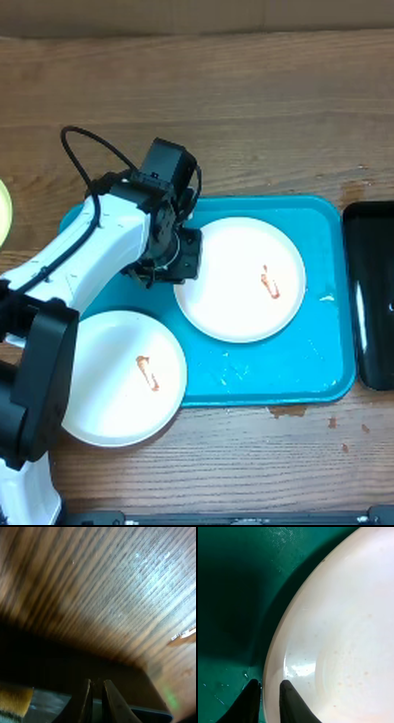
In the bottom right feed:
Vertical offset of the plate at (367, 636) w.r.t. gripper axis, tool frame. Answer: up by 19 millimeters
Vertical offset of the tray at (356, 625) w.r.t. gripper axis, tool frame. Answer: up by 26 millimeters
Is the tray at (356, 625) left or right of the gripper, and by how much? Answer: right by 52 millimeters
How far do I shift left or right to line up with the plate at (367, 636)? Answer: right by 61 millimeters
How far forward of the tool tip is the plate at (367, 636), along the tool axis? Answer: about 24 millimeters
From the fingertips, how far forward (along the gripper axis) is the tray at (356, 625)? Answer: about 23 millimeters
